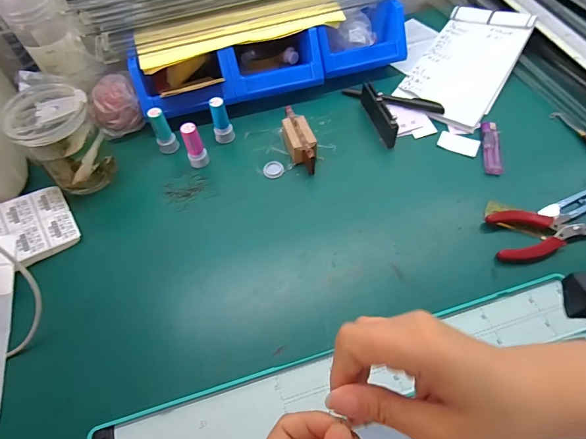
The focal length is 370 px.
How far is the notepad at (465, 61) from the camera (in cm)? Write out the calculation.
Edge pixels: (510, 12), (441, 122)
True size: about 18.0 cm
Size in pixels = sqrt((510 - 441)^2 + (122 - 12)^2) = 130 px
Distance from the camera = focal length * true size / size in pixels = 370 * 18.0 / 130 = 51.2 cm
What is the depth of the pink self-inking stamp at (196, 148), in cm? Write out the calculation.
Edge pixels: (186, 122), (202, 168)
True size: about 5.8 cm
Size in pixels = sqrt((202 - 186)^2 + (168 - 122)^2) = 49 px
Distance from the camera = focal length * true size / size in pixels = 370 * 5.8 / 49 = 43.8 cm
